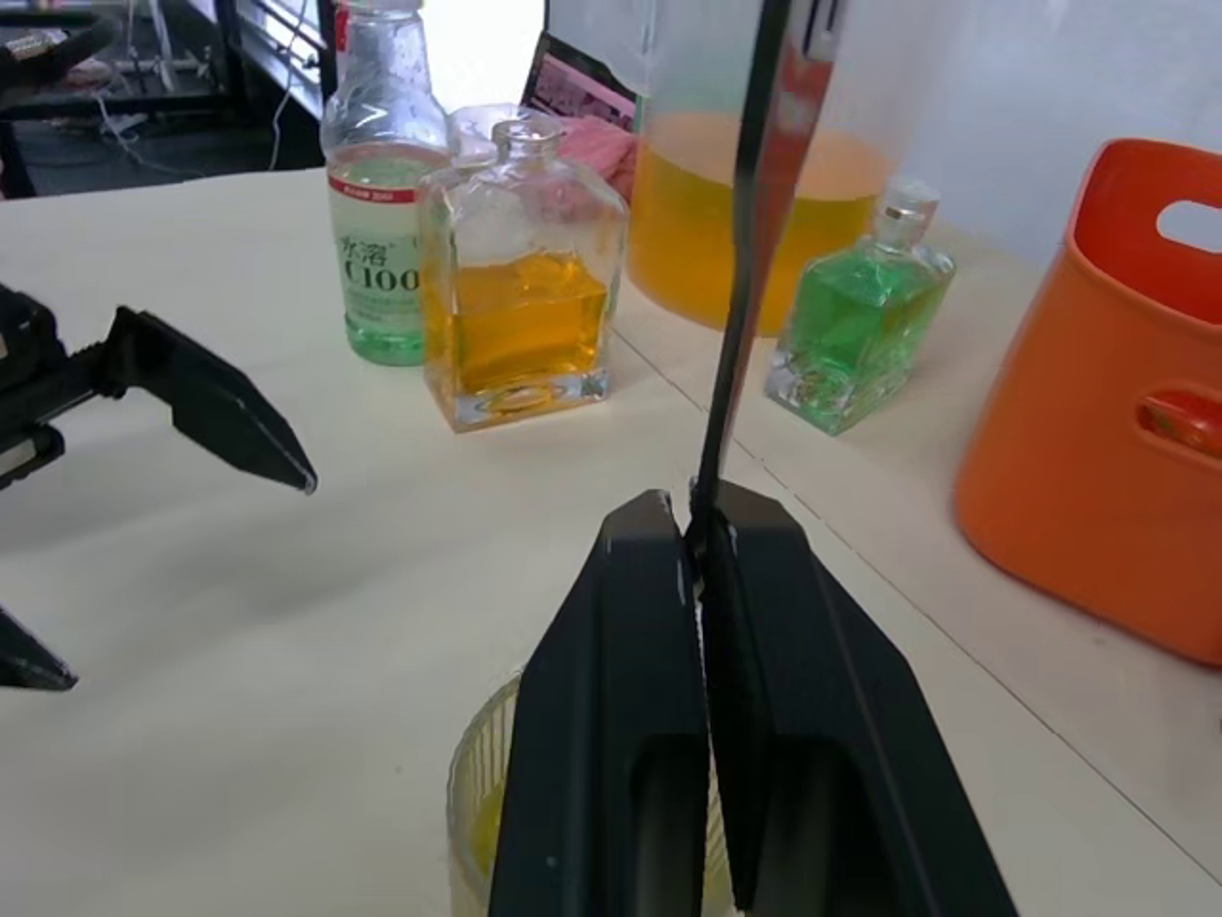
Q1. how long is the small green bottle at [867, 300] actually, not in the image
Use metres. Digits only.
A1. 0.138

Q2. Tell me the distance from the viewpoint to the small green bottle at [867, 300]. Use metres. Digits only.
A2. 0.390

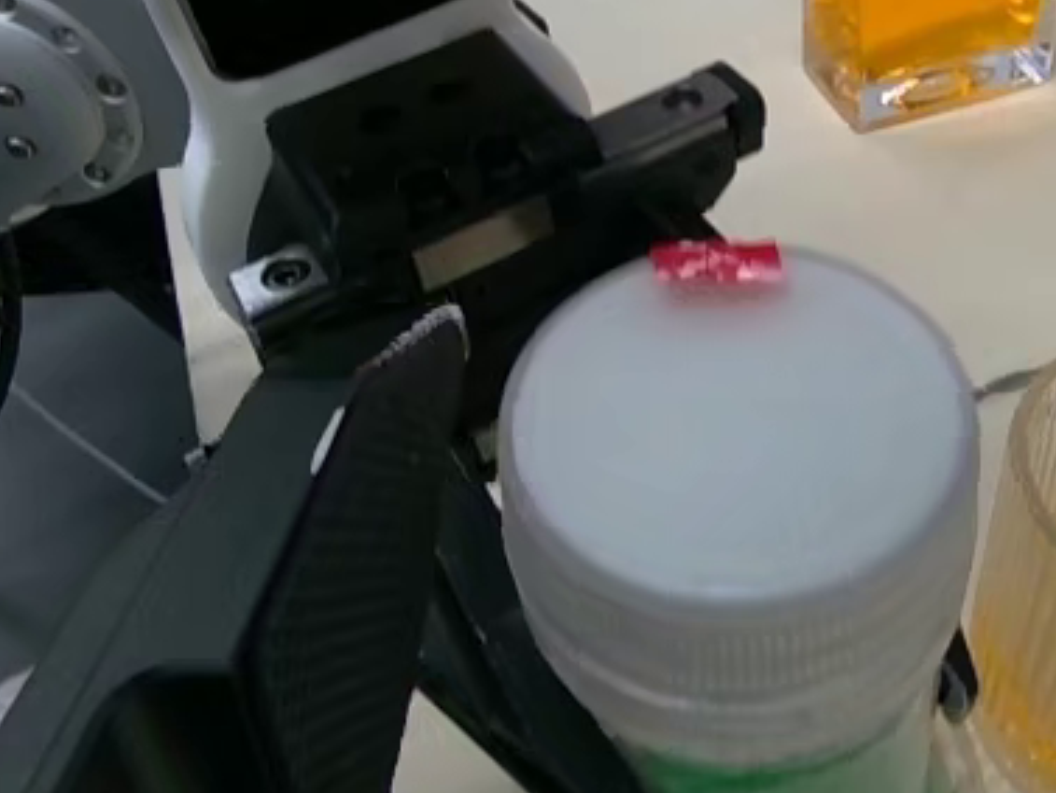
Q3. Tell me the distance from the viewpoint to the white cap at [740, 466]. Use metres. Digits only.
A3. 0.084

